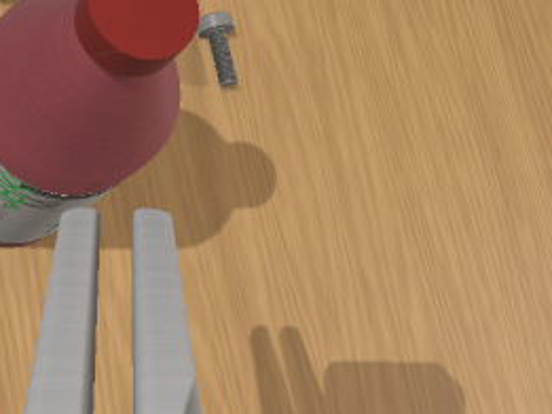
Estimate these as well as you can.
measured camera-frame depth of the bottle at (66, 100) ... 0.221 m.
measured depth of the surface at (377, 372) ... 0.436 m.
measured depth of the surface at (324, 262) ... 0.435 m.
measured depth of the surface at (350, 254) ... 0.443 m.
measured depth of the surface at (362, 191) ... 0.455 m.
